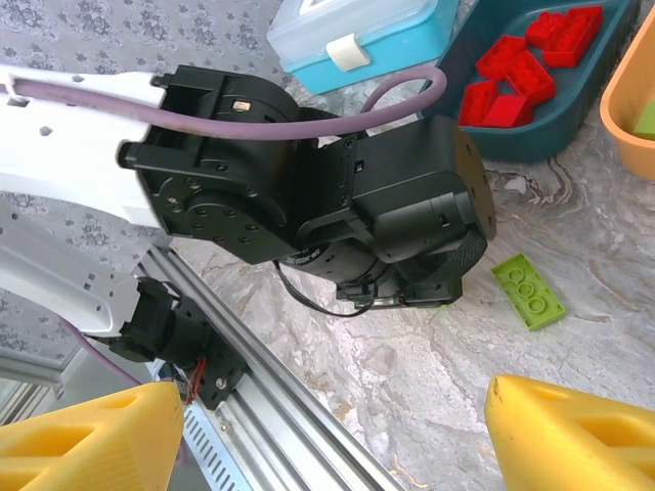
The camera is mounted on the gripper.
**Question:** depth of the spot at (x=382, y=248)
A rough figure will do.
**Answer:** about 210 mm

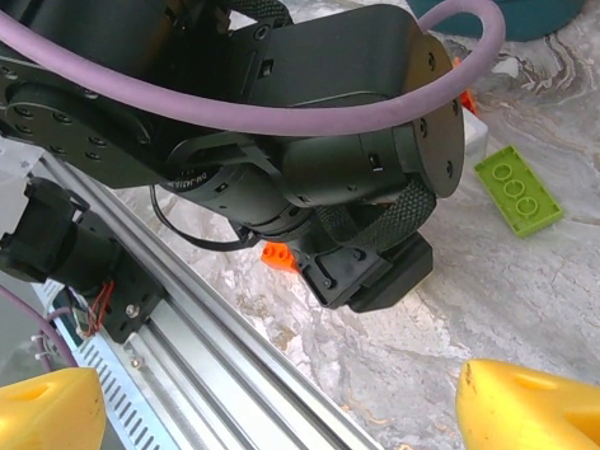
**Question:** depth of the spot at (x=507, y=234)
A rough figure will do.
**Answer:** about 345 mm

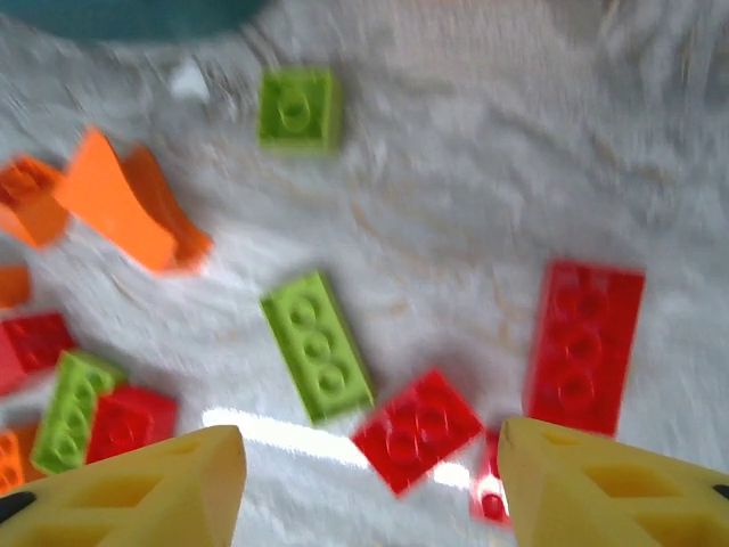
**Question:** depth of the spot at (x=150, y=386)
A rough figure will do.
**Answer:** about 229 mm

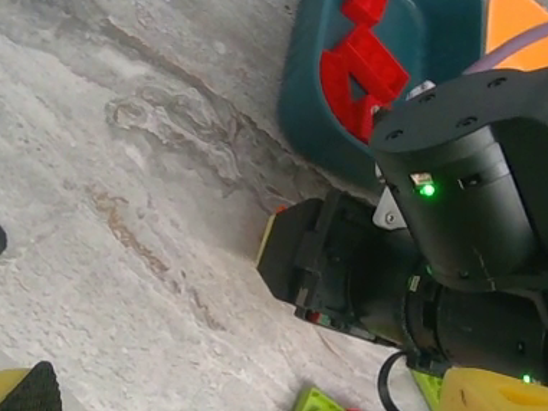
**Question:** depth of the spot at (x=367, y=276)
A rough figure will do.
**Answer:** about 279 mm

